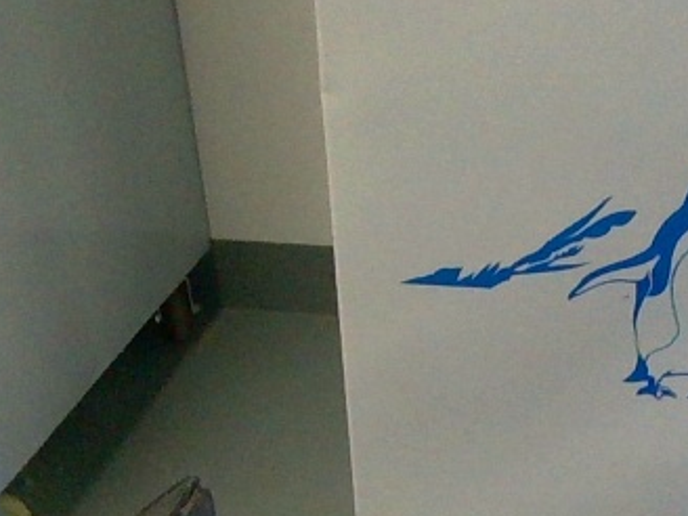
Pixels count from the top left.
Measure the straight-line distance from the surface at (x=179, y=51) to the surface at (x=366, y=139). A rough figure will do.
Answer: 73 cm
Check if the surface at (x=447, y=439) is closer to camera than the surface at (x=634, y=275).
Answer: Nope
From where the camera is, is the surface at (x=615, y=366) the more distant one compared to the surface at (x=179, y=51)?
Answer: Nope
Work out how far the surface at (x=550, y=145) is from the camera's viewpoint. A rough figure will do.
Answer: 37 cm
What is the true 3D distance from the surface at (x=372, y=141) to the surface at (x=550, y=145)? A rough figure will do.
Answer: 8 cm
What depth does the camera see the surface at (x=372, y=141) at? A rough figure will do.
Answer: 39 cm
